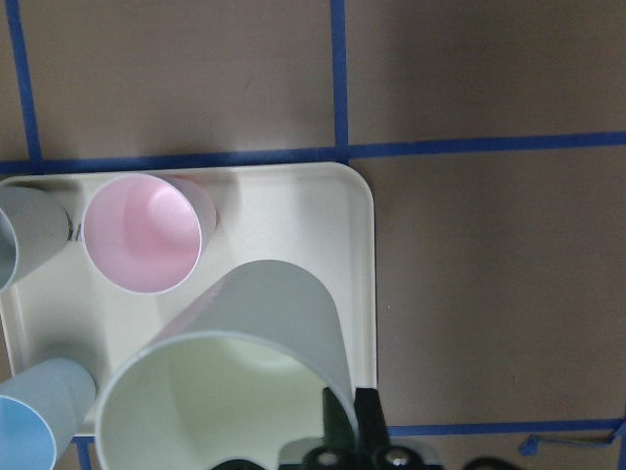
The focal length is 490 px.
If you stretched a string from the surface at (x=186, y=150) straight to the surface at (x=413, y=255), how long would it be?
Answer:
195 millimetres
Does the surface at (x=413, y=255) fall at a range of less than 700 millimetres from the camera? Yes or no?
Answer:
yes
Determine whether the surface at (x=199, y=23) is positioned farther from the camera than the surface at (x=171, y=361). Yes or no?
Answer:
yes
What is the true 3D distance from the surface at (x=591, y=16) to the surface at (x=199, y=23)?
Answer:
281 millimetres
